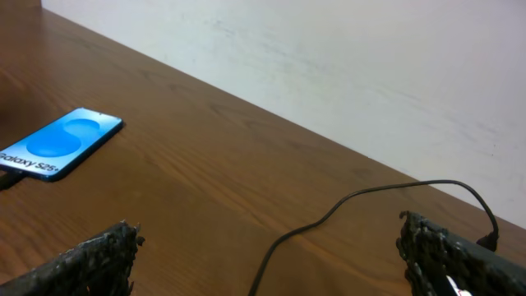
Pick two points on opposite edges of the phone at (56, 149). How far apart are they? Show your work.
Actual size ≈ 15.0 cm
Edge pixels: (19, 170), (115, 117)
Size in the image = sqrt((115 - 19)^2 + (170 - 117)^2) = 110 px
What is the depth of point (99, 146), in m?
0.367
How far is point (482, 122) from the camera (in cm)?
49.6
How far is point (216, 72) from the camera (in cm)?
67.6
